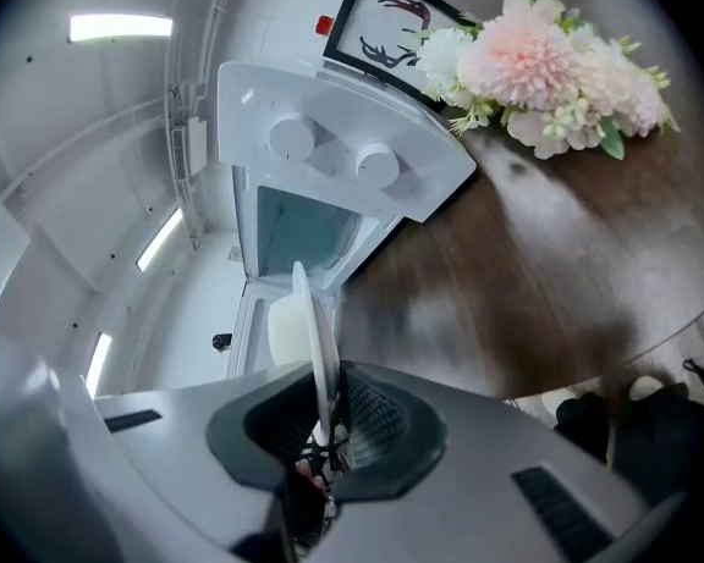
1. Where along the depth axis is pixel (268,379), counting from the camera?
0.078 m, roughly.
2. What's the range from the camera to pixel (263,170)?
0.154 m, roughly.
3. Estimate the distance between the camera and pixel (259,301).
0.427 m or so.
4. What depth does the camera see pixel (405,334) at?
Estimated at 0.244 m.
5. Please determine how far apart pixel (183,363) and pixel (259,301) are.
Roughly 3.501 m in a straight line.
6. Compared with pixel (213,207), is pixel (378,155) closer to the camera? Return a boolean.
True
